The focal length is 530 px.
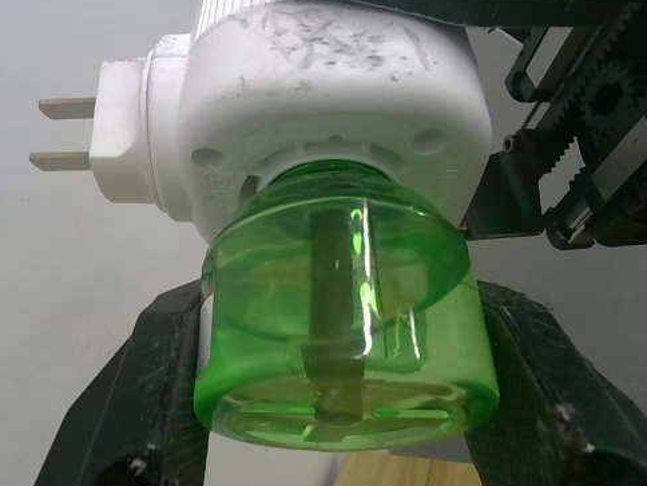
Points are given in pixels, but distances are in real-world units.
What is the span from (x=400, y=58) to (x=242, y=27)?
2.3 cm

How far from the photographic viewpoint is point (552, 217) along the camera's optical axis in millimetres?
132

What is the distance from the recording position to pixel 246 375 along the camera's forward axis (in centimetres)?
6.3

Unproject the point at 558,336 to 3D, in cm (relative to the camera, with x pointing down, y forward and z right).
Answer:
(1.2, 7.1, 3.0)

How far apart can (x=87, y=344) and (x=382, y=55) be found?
227mm

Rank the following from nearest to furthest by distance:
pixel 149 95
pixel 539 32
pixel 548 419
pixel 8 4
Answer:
pixel 548 419 → pixel 149 95 → pixel 539 32 → pixel 8 4

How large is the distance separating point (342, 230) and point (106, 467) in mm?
39

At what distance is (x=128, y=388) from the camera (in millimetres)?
62

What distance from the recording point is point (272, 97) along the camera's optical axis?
0.238 ft

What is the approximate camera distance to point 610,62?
0.354 ft

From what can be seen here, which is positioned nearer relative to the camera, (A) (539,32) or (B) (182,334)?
(B) (182,334)

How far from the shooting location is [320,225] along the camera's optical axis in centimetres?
6.9

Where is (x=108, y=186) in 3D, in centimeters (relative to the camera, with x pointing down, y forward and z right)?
(-1.0, 8.8, -3.7)

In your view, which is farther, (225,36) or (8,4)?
(8,4)

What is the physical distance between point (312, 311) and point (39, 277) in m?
0.208

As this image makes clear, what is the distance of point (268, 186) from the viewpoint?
0.078 metres

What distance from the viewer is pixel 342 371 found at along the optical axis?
0.203ft

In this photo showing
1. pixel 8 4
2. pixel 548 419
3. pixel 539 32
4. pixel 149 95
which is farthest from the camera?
pixel 8 4

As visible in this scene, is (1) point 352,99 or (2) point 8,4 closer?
(1) point 352,99

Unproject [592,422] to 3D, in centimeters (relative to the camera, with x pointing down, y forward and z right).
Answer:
(2.0, 6.0, 3.0)

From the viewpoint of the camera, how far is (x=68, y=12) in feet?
0.851

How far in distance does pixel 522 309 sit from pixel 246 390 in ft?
0.129

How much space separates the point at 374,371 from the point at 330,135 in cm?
3.4
